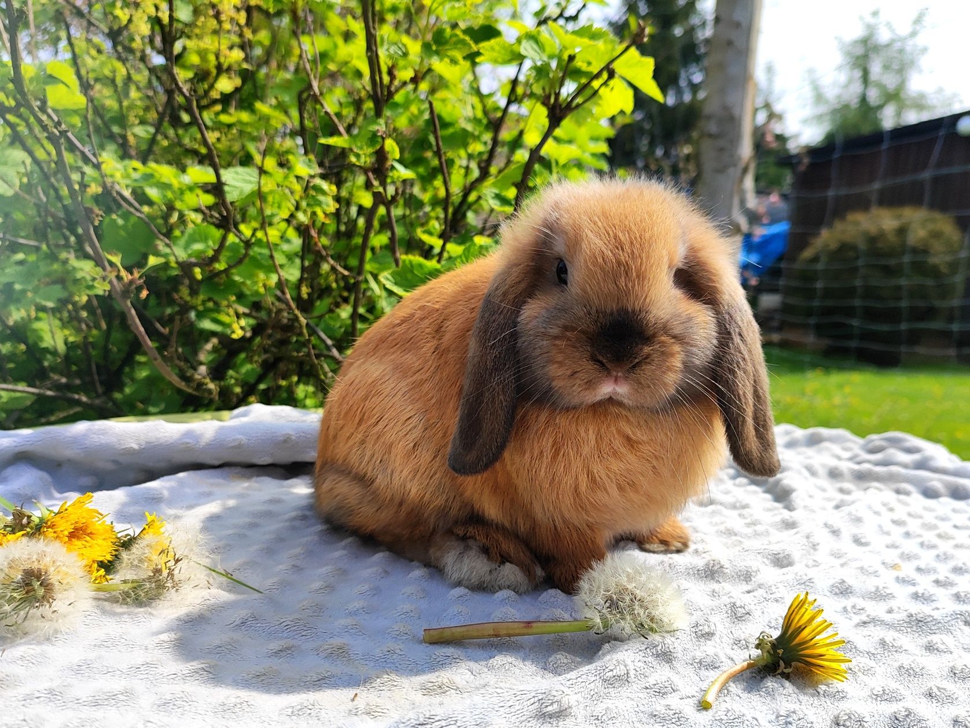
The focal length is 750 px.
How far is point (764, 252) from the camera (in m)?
1.680
